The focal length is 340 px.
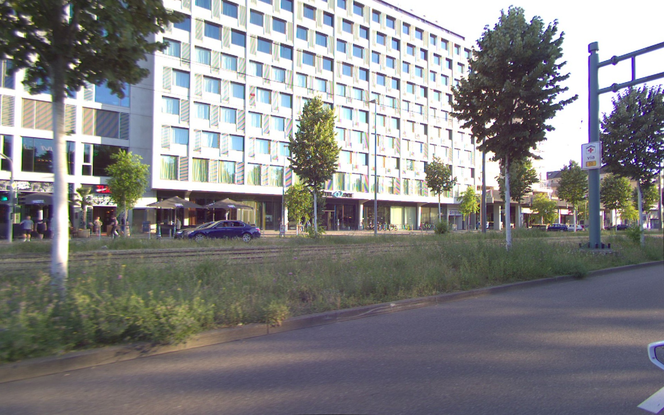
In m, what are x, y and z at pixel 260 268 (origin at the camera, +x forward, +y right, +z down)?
(7.78, -1.69, 1.28)

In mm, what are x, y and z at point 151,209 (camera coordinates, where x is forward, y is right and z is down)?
(34653, -18620, -102)

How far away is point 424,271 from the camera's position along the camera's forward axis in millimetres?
5897

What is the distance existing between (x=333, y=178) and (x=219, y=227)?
24292 mm

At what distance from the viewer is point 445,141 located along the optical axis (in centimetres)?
5552

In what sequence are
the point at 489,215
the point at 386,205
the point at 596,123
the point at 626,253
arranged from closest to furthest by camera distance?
the point at 626,253
the point at 596,123
the point at 386,205
the point at 489,215

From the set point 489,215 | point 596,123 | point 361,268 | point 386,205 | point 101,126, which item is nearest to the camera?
point 361,268

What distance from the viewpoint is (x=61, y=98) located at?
446 cm

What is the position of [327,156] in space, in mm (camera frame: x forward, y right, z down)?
(17619, -351, -2679)

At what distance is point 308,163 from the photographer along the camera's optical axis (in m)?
17.9

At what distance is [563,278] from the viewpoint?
8.06m

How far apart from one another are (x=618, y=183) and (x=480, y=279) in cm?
4502

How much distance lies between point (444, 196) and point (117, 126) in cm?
4502

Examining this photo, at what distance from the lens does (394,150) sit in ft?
163

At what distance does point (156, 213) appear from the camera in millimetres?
35262

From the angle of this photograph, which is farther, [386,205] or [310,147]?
[386,205]

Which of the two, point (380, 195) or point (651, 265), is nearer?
point (651, 265)

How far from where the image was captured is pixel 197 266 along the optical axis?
7.13 metres

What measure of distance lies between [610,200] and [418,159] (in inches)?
945

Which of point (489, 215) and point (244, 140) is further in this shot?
point (489, 215)

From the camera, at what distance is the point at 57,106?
4.38m

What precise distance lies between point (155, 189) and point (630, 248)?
3698 cm

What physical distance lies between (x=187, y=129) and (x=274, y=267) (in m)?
31.2
